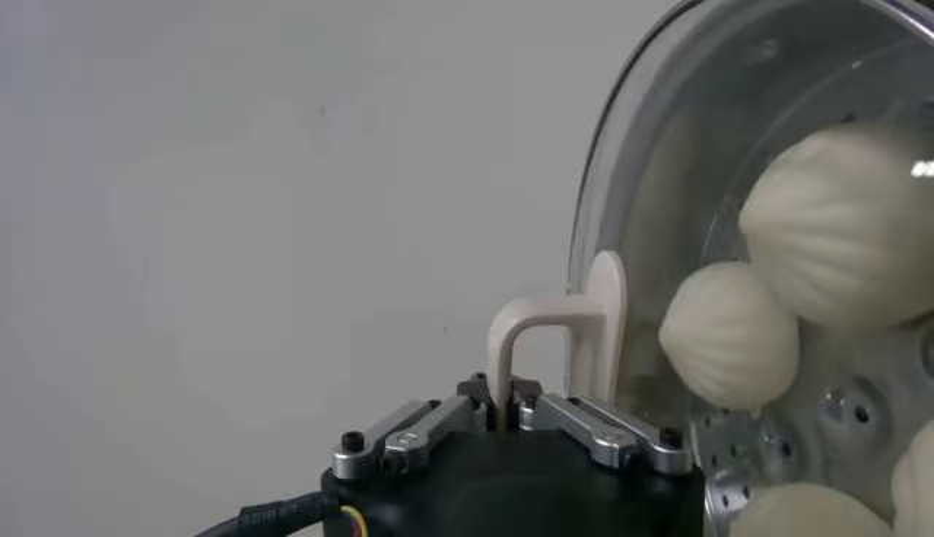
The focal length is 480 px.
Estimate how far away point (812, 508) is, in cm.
19.3
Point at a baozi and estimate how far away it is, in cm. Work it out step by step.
Location: (726, 334)
Endpoints: (682, 284), (779, 395)
Size in the image = sqrt((779 - 682)**2 + (395 - 284)**2) = 147 px
Actual size ~ 7.3 cm
Depth = focal length * actual size / size in the image = 480 * 7.3 / 147 = 23.8 cm
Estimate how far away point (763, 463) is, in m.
0.266
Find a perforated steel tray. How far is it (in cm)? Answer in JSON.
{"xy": [839, 425], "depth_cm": 22.1}
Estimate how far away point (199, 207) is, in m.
0.504
